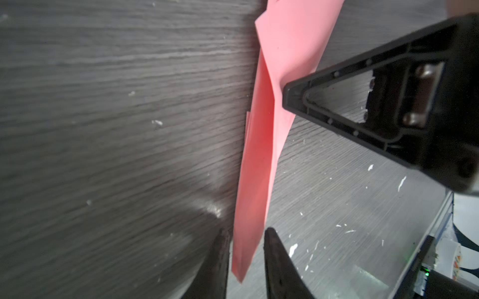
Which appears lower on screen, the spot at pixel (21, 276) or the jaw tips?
The spot at pixel (21, 276) is lower in the photo.

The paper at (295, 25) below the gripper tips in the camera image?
No.

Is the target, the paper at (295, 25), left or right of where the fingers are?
right

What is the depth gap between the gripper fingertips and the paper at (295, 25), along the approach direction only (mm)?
Roughly 65 mm ahead of the tips.

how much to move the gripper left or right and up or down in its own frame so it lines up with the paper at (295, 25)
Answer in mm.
You'd move 34 mm to the right and 103 mm up.

